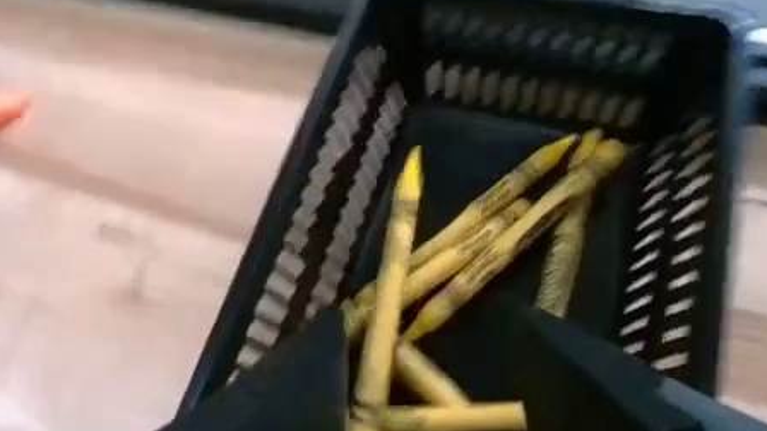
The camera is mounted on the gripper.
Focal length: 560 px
Query: how much further does the gripper need to advance to be level with the black slotted plastic basket seen at 514,82
Result: 10.1 centimetres.
Query: Tell me how to nudge the arm so it's aiming right at the black slotted plastic basket seen at 514,82.
Result: I'd say 3.3 centimetres to the right and 3.7 centimetres up.
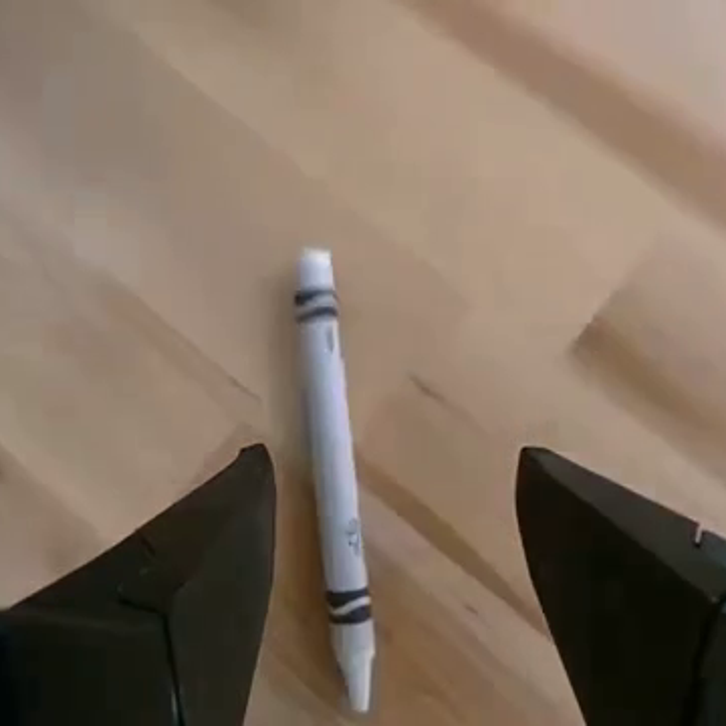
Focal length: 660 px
Query: how much further does the gripper need to advance to be level with the white crayon seen at 333,478
Result: 2.3 centimetres.
Query: Tell me how to nudge the arm so it's aiming right at the white crayon seen at 333,478.
Result: I'd say 1.3 centimetres to the left and 1.5 centimetres down.
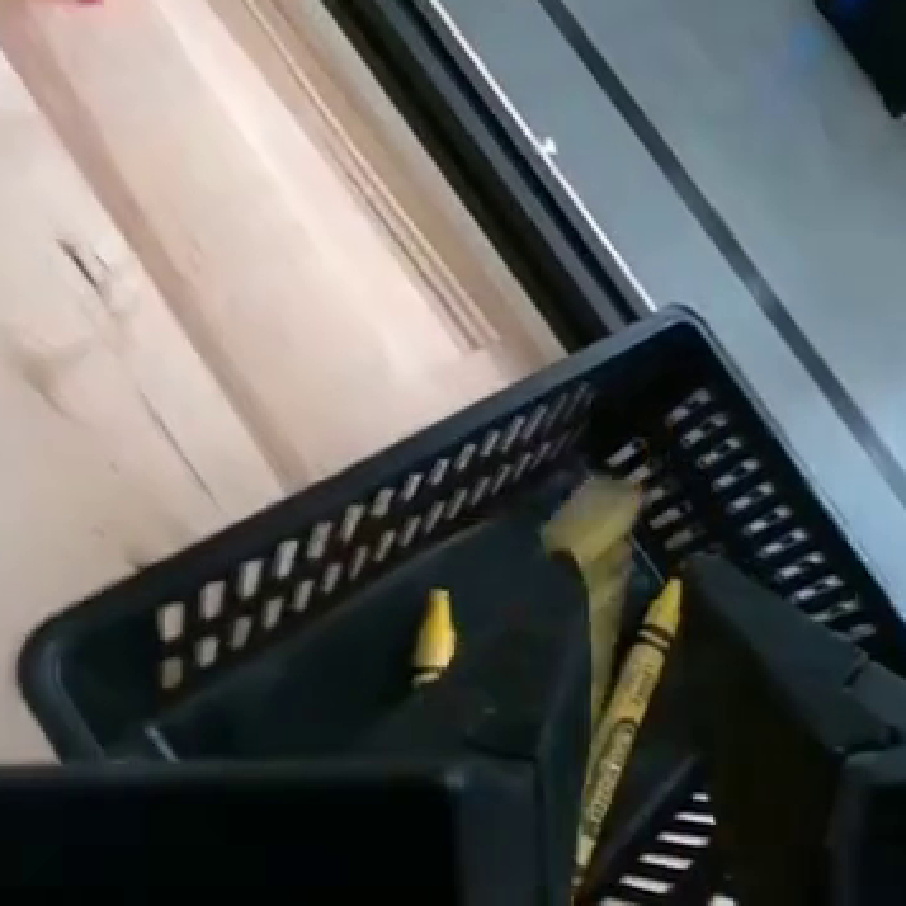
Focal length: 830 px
Query: how much further does the gripper need to advance to be level with the yellow crayon seen at 628,691
Result: 7.2 centimetres.
Query: Tell me how to nudge the arm so it's aiming right at the black basket seen at 374,590.
Result: I'd say 5.4 centimetres to the left and 4.0 centimetres down.
